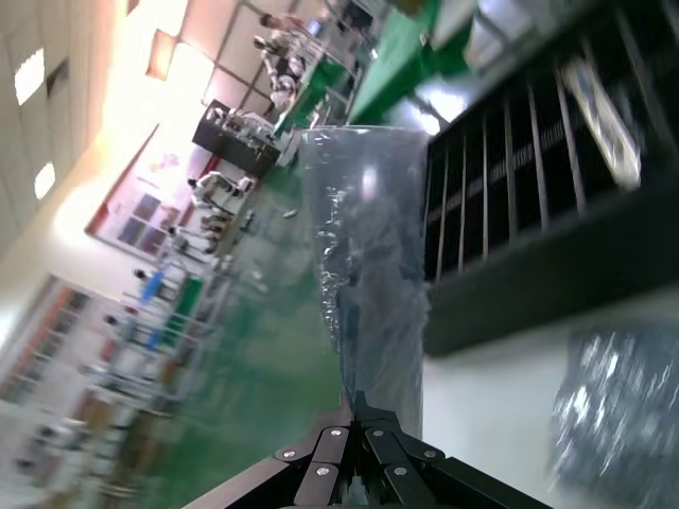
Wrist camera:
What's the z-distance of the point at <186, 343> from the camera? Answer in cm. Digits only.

507.8

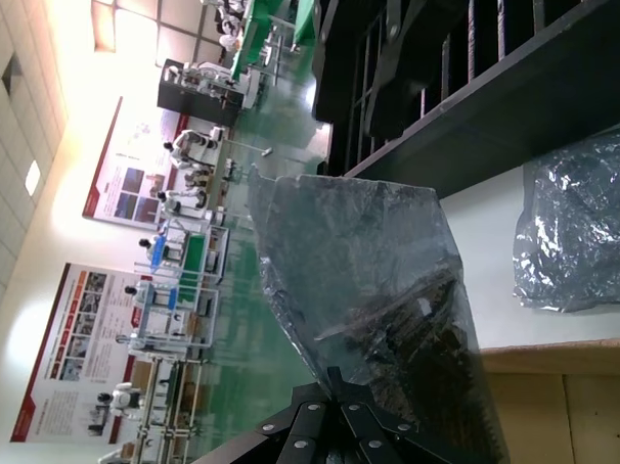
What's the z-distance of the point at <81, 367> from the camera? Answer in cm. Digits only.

547.0

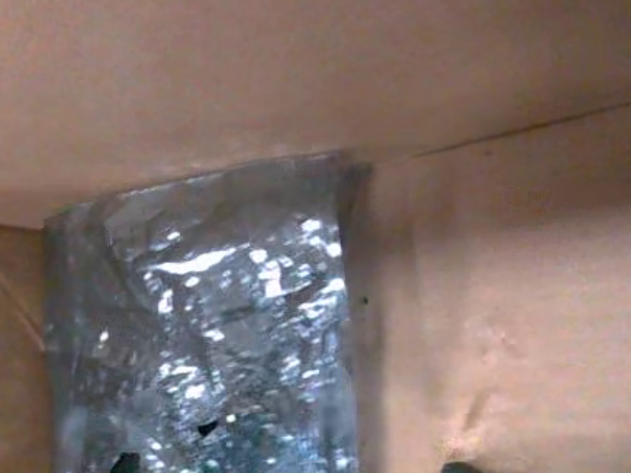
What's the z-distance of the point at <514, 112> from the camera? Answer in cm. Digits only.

15.4

